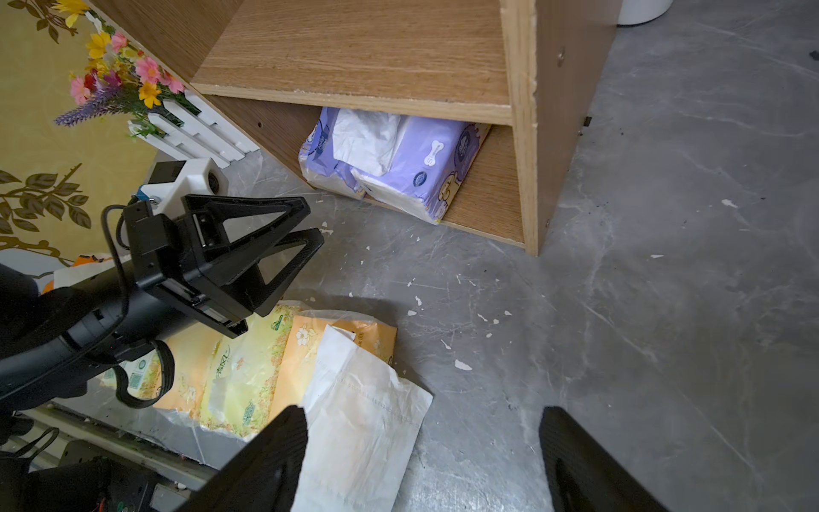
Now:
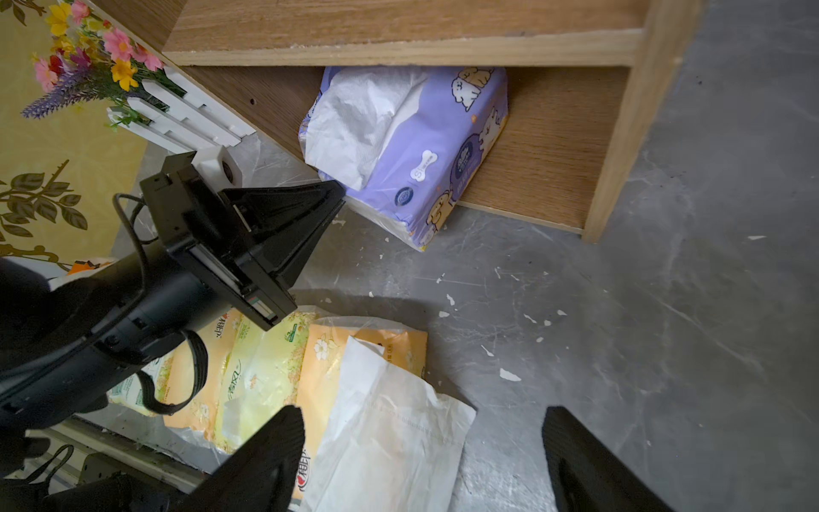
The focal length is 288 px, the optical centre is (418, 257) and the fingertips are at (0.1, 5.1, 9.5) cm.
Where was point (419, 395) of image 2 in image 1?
[383, 376]
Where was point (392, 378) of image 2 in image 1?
[360, 360]
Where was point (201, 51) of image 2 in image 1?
[223, 86]
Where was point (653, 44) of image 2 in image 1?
[518, 114]
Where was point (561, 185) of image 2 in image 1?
[511, 208]
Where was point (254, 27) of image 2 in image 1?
[267, 72]
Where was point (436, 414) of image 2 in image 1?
[397, 395]
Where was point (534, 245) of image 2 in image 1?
[489, 256]
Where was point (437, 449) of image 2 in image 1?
[396, 426]
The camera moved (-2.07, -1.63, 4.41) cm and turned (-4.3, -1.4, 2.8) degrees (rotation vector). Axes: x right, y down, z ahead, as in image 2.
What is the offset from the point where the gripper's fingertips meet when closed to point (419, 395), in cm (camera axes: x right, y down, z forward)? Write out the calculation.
Same point in image 1: (383, 376)
Lens distortion: small
Corrected for the turn = (383, 376) rotated by (4.3, 1.4, -2.8) degrees = (396, 353)
Shift in y = 353 - 395 = -42 px
Pixels from centre = 353 - 257 = 96 px
Depth = (focal length * move down - pixels from centre * move ahead) / shift = (288 * (-1.63) - 96 * 4.41) / (-42) = (-469.44 - 423.36) / (-42) = -892.8 / (-42) = 21.3 cm
Right of the camera ≈ 0.1 cm
Down from the camera ≈ 9.5 cm
Offset = (right, down, depth) - fingertips = (0.1, 9.5, 21.3) - (0.1, 5.1, 9.5) = (0.0, 4.4, 11.8) cm
Between the fingers? no
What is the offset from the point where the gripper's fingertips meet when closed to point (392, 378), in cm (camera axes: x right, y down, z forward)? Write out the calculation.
Same point in image 1: (360, 360)
Lens distortion: small
Corrected for the turn = (360, 360) rotated by (4.3, 1.4, -2.8) degrees = (373, 338)
Shift in y = 338 - 378 = -40 px
Pixels from centre = 338 - 257 = 81 px
Depth = (focal length * move down - pixels from centre * move ahead) / shift = (288 * (-1.63) - 81 * 4.41) / (-40) = (-469.44 - 357.21) / (-40) = -826.65 / (-40) = 20.7 cm
Right of the camera ≈ -1.8 cm
Down from the camera ≈ 8.1 cm
Offset = (right, down, depth) - fingertips = (-1.8, 8.1, 20.7) - (0.1, 5.1, 9.5) = (-1.9, 3.0, 11.2) cm
Between the fingers? no
